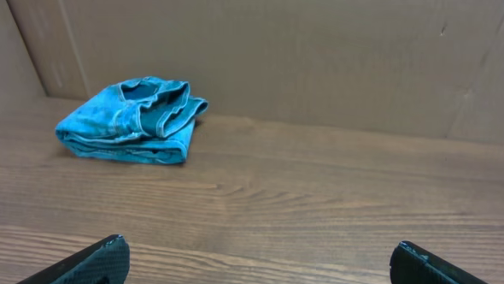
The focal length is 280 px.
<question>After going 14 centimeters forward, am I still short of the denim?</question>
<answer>Yes</answer>
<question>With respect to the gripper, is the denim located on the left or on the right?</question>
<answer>left</answer>
